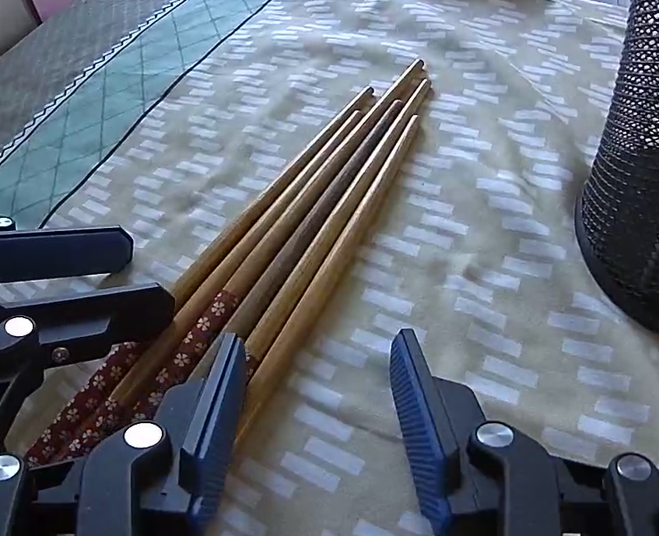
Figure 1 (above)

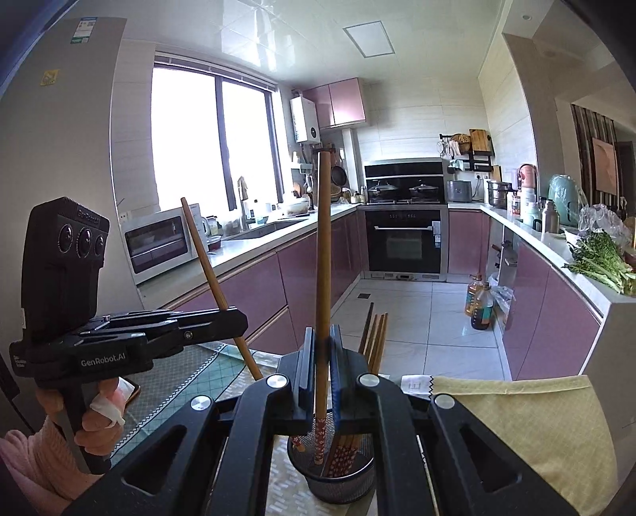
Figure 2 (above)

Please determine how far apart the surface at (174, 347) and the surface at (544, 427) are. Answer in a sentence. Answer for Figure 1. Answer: The Euclidean distance from the surface at (174, 347) to the surface at (544, 427) measures 4.3 inches.
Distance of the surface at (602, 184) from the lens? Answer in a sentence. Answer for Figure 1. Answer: The depth of the surface at (602, 184) is 5.0 inches.
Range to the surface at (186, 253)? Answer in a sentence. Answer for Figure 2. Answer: Relative to the camera, the surface at (186, 253) sits at a depth of 37.2 inches.
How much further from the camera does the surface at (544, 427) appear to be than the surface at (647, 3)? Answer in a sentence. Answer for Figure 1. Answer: The front-to-back separation from the surface at (647, 3) back to the surface at (544, 427) is 1.3 inches.
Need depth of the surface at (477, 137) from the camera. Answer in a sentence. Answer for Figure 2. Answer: Relative to the camera, the surface at (477, 137) sits at a depth of 75.5 inches.
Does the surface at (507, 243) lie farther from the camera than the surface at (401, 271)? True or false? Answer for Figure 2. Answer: false
